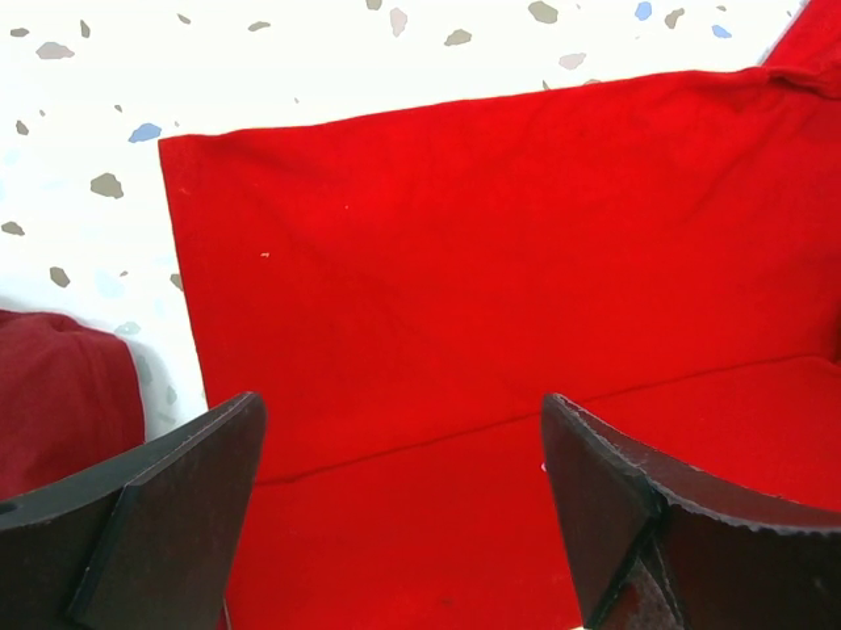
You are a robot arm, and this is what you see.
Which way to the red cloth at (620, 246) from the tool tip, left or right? Hmm, right.
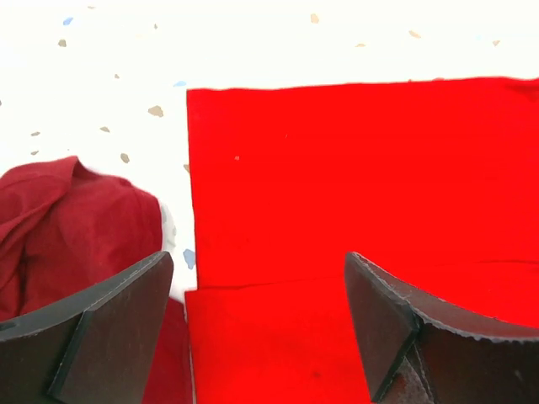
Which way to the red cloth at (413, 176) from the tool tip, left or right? Hmm, right.
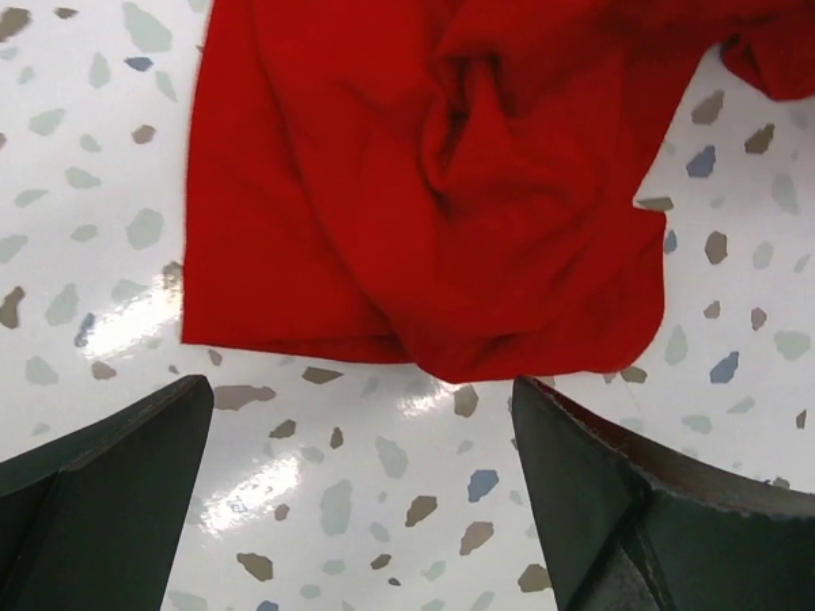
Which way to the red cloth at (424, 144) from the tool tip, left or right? Hmm, right.
